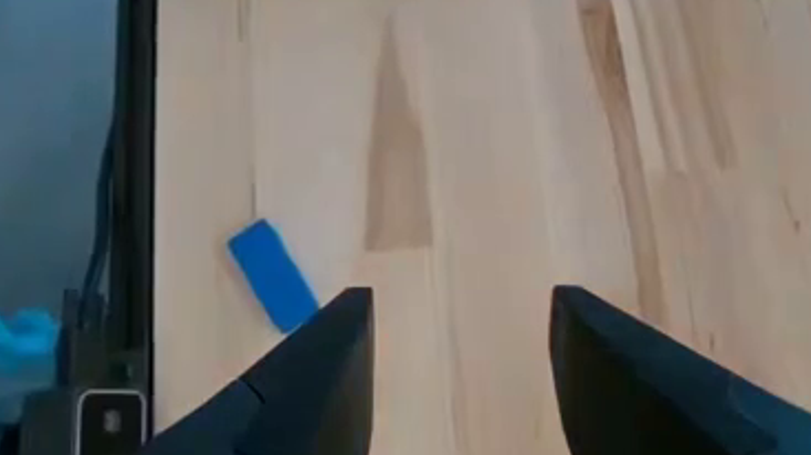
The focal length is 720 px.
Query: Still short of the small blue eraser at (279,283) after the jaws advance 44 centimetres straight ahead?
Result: no
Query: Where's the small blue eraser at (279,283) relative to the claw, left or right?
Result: left
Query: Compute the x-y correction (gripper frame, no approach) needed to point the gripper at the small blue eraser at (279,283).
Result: 6.6 centimetres left, then 9.4 centimetres down
